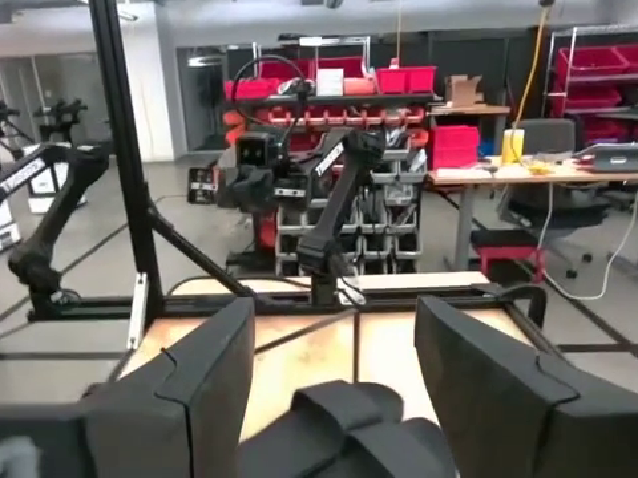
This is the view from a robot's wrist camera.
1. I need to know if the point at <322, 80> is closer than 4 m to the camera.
Yes.
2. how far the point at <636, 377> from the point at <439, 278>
Around 1.60 m.
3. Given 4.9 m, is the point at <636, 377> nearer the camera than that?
Yes.
